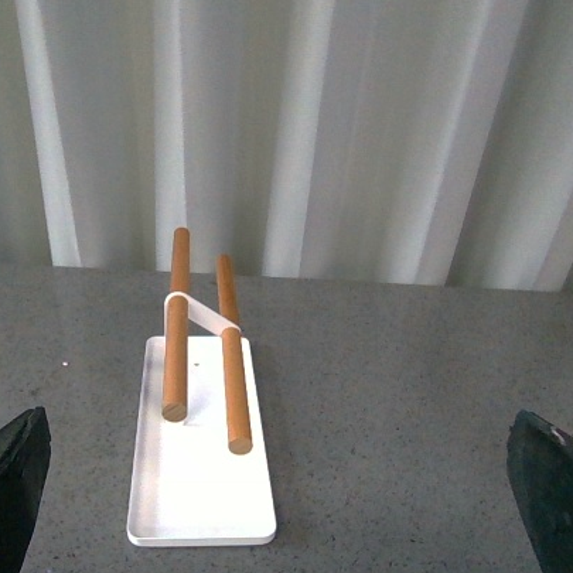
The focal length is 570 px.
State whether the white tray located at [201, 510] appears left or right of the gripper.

left

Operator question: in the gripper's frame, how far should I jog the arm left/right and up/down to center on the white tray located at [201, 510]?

2 cm to the left; 26 cm down

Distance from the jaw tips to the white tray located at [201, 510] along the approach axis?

21 cm

